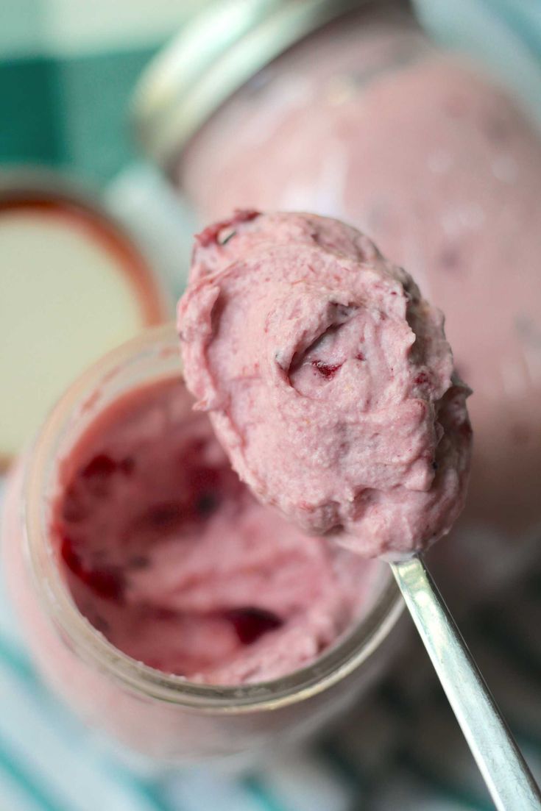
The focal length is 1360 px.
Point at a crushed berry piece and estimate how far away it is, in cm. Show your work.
Position in the image: (93, 576)
Opposite edges: (60, 548), (123, 596)
Size in pixels = sqrt((123 - 60)^2 + (596 - 548)^2) = 79 px
Actual size ≈ 1.5 cm
Depth = focal length * actual size / size in pixels = 1360 * 1.5 / 79 = 25.8 cm
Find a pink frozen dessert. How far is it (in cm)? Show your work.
Position in the image: (327, 379)
Opposite edges: (227, 221), (429, 542)
Size in pixels = sqrt((429 - 227)^2 + (542 - 221)^2) = 379 px
Actual size ≈ 5.8 cm
Depth = focal length * actual size / size in pixels = 1360 * 5.8 / 379 = 20.8 cm
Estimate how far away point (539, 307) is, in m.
0.286
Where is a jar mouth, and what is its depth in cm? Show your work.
Position in the image: (91, 642)
Opposite edges: (46, 421), (289, 703)
Size in pixels = sqrt((289 - 46)^2 + (703 - 421)^2) = 372 px
Actual size ≈ 6.6 cm
Depth = focal length * actual size / size in pixels = 1360 * 6.6 / 372 = 24.1 cm
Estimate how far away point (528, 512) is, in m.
0.292
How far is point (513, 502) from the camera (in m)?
0.290
